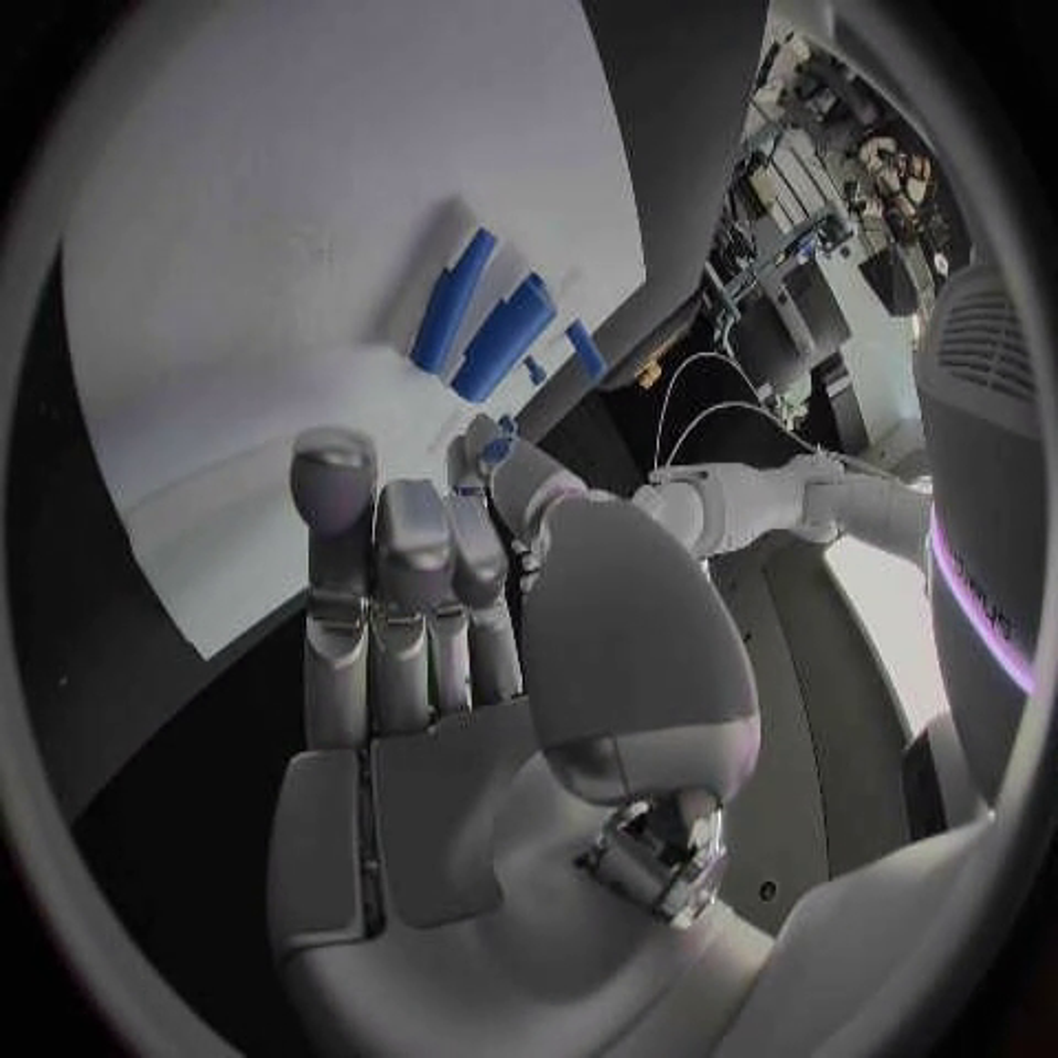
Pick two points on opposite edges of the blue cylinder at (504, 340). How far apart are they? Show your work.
Real size ≈ 2.2 cm
Endpoints: (484, 323), (521, 354)
Size in pixels = sqrt((521 - 484)^2 + (354 - 323)^2) = 48 px
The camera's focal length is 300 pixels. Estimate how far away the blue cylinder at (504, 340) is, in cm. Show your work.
Distance = focal length * real size / size in pixels = 300 * 2.2 / 48 = 13.8 cm
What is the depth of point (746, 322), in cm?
92.4
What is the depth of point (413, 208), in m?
0.070
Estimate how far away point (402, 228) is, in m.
0.074
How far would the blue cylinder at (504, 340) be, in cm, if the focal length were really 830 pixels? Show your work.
Distance = focal length * real size / size in pixels = 830 * 2.2 / 48 = 38.0 cm
